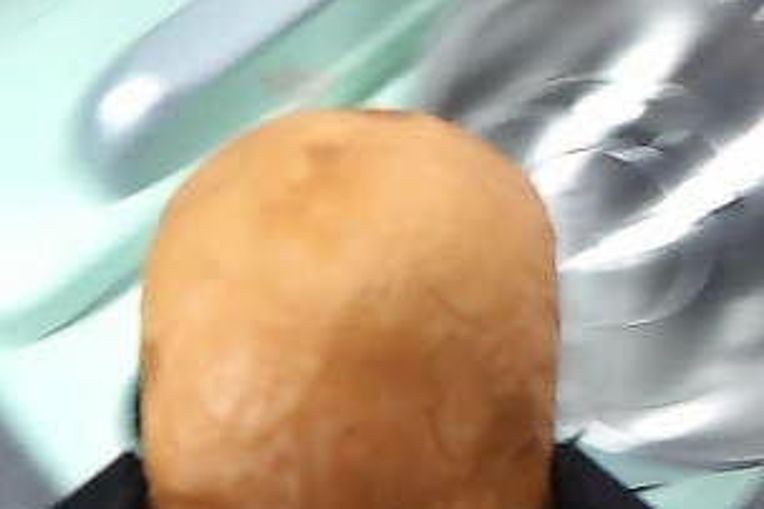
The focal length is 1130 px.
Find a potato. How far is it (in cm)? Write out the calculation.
Position in the image: (351, 472)
Edge pixels: (144, 466), (550, 466)
Span in pixels = 550 - 144 = 406 px
Actual span: about 4.1 cm
Depth = focal length * actual span / span in pixels = 1130 * 4.1 / 406 = 11.4 cm
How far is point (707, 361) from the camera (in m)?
0.33
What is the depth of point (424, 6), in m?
0.37
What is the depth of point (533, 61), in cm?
33.6
